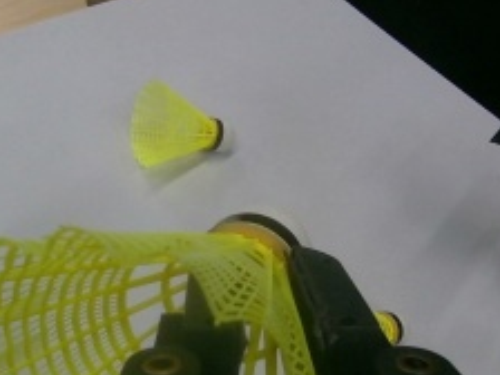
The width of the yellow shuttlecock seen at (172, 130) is 6 centimetres.
